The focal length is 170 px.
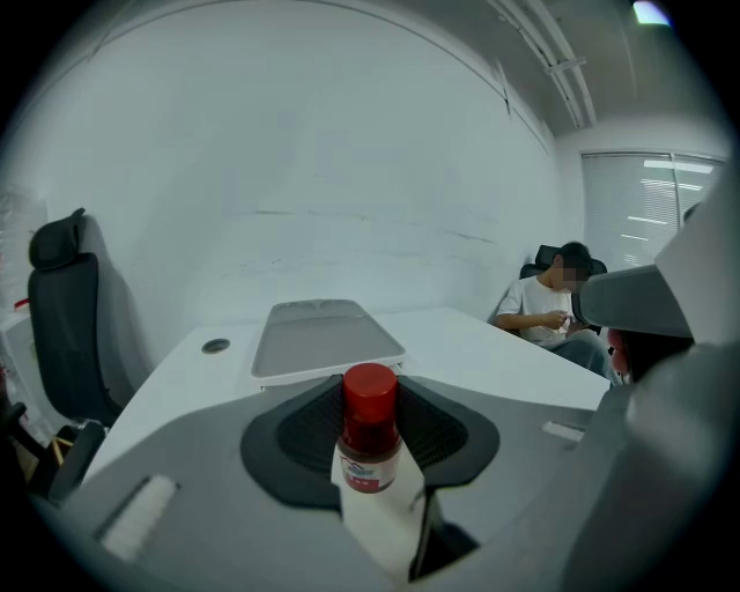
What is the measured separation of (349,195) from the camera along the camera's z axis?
0.473 meters

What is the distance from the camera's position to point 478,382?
0.277 m

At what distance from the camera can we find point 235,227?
0.377 m

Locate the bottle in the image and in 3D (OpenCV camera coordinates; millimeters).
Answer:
[370, 431], at (0, 81, 86)

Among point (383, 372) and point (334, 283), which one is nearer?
point (383, 372)

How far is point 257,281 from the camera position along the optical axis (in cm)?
43.6

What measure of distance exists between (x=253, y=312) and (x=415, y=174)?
2.275 feet

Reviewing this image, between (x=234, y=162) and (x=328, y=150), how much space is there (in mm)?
264

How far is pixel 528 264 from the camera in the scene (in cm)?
96.9

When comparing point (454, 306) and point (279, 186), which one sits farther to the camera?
point (454, 306)

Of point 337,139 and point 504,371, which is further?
point 337,139

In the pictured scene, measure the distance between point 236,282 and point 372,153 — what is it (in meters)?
0.560

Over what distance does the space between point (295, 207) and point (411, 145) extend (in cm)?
45.6

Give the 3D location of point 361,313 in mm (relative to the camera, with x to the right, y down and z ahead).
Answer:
(-18, 42, 360)

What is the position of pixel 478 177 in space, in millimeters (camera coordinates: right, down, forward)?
(504, -543, 646)

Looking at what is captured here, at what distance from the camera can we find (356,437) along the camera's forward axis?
0.294 ft

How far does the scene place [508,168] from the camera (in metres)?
0.723

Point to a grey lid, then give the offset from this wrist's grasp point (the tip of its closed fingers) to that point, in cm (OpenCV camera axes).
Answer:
[325, 337], offset (-7.6, 1.3, 15.0)

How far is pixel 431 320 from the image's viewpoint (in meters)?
0.571
